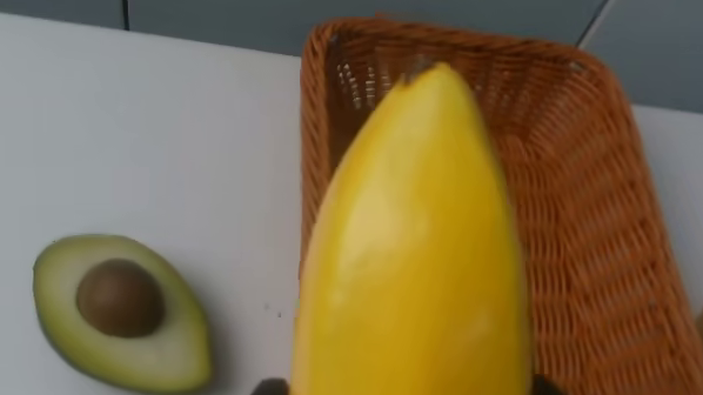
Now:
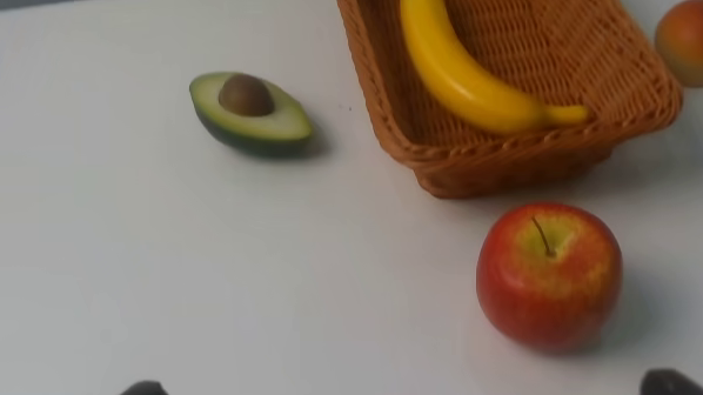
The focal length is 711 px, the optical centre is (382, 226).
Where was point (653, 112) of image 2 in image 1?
out of view
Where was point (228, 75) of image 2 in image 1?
[103, 255]
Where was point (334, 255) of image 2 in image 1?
out of view
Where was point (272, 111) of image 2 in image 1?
[156, 327]
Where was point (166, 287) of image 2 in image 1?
out of view
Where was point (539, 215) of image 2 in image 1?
out of view
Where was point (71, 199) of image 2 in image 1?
out of view
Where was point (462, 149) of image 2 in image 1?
out of view
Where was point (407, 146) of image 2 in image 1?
out of view
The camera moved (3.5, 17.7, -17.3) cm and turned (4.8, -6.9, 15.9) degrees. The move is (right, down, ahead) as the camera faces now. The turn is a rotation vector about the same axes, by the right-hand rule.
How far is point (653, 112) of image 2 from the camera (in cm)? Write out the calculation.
Match in image 1: out of view, so can't triangulate
Depth by eye ≈ 44.3 cm
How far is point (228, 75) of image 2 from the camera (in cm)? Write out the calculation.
Match in image 1: (103, 255)
Lens distortion: small
Corrected for the turn = (103, 255) rotated by (-4.8, 6.9, -15.9) degrees = (220, 374)
Shift in y = 374 - 75 = 299 px
Pixels from centre = 374 - 226 = 148 px
Depth = (focal length × move down - pixels from centre × move ahead) / shift = (711 × 17.7 - 148 × (-17.3)) / 299 = (12584.7 - (-2560.4)) / 299 = 15145.1 / 299 = 50.7 cm
